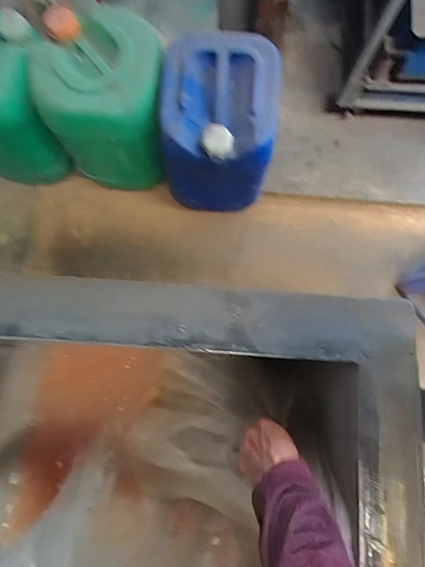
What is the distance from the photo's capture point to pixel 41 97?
80.0 centimetres

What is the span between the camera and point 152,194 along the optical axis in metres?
1.18

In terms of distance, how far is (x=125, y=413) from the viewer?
2.261 ft

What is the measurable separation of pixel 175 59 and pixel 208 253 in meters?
0.59

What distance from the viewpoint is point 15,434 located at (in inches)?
26.48

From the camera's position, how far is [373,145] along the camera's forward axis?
4.100 ft

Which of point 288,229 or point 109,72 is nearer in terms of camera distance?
point 109,72

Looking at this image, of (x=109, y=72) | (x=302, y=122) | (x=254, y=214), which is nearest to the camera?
(x=109, y=72)

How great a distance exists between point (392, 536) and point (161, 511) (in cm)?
35.0

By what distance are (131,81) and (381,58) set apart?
0.84 m

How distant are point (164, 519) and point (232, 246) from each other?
84.1 centimetres

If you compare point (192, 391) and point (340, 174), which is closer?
point (192, 391)

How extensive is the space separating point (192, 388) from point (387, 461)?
1.116ft

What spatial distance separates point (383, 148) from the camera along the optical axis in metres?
1.25

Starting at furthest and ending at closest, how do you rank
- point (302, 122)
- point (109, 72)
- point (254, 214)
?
point (302, 122), point (254, 214), point (109, 72)

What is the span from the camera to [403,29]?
1049 mm

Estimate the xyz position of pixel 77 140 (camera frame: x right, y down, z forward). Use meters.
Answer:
(-0.337, -0.358, 0.917)

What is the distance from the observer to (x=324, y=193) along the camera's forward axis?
1219 mm

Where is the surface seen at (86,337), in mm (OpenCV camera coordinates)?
(-139, 60, 404)

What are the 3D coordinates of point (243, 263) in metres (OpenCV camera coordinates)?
(0.106, -0.069, 1.246)

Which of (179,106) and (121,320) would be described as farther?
(179,106)

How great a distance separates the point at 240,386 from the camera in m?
0.60

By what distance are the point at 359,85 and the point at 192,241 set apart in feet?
2.53
